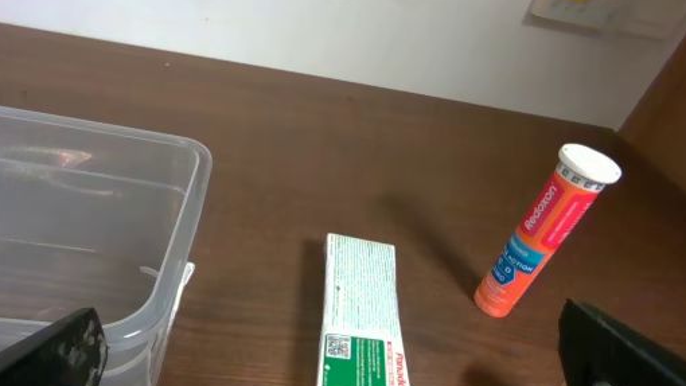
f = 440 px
* **depth offset the point at (304,315) relative to the point at (132,344):** 0.139 metres.
* **the point at (381,240) distance from viewpoint:** 0.372 metres.
* **the point at (43,287) camera range:** 0.256 metres.
* **the point at (538,295) camera distance:** 0.369 metres.
* **distance from camera to the point at (657,353):** 0.072 metres.
* **the point at (556,349) observed depth:** 0.092 metres.
